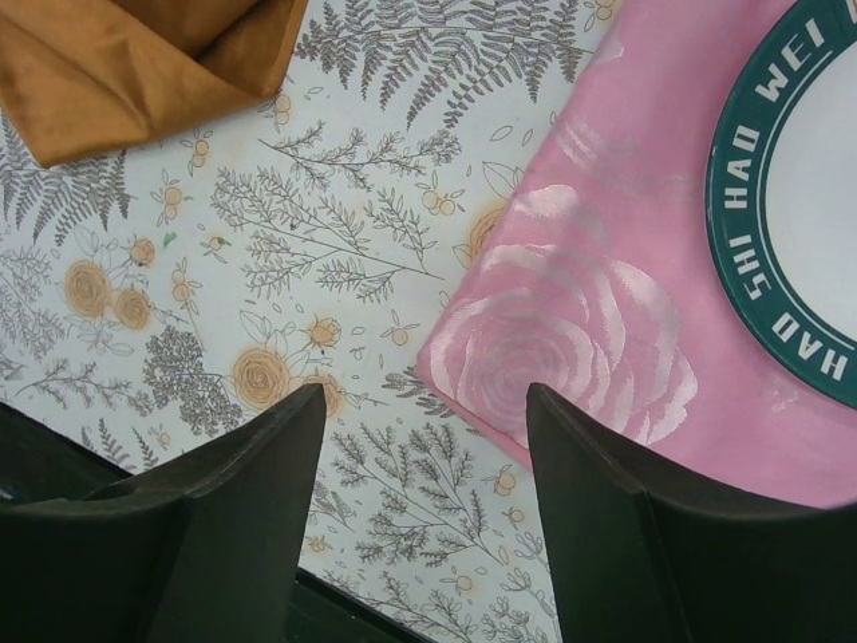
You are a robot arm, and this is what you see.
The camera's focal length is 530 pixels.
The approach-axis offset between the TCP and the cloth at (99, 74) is 222mm.
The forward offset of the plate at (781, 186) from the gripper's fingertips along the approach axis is 110mm.
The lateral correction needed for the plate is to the right.
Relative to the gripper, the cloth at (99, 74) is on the left.
